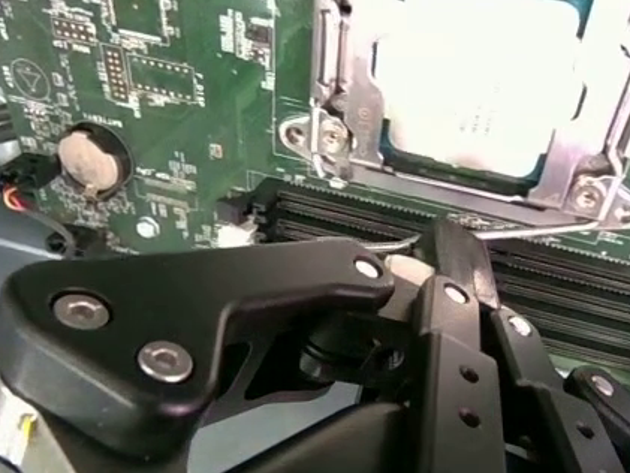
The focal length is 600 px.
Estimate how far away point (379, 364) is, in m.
0.117
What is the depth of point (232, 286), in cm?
9.2
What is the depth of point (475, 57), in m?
0.138
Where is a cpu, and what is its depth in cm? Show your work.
Location: (473, 78)
Endpoints: (378, 56), (578, 94)
Size in the image = √((578 − 378)² + (94 − 56)²) = 204 px
Physical size ≈ 4.9 cm
Depth = focal length × physical size ÷ size in the image = 600 × 4.9 ÷ 204 = 14.4 cm
